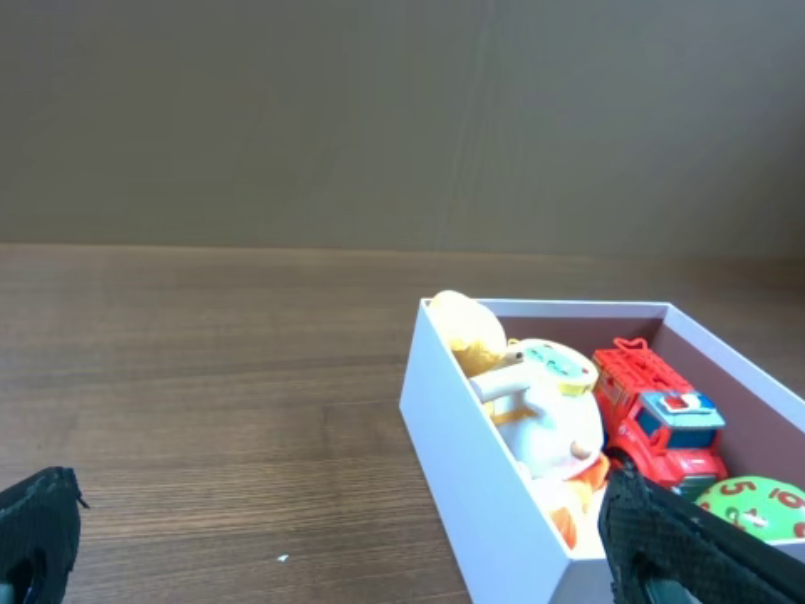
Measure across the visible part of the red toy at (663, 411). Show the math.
Actual span ≈ 6.4 cm
Edge pixels: (617, 462), (689, 384)
Span in the image = √((689 - 617)² + (462 - 384)²) = 106 px
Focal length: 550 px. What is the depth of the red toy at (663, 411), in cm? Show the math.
Depth = focal length × actual span / span in the image = 550 × 6.4 / 106 = 33.2 cm
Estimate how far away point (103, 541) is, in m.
0.28
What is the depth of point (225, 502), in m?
0.30
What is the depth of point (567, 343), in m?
0.38
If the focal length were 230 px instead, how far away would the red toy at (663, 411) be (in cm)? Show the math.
Depth = focal length × actual span / span in the image = 230 × 6.4 / 106 = 13.9 cm
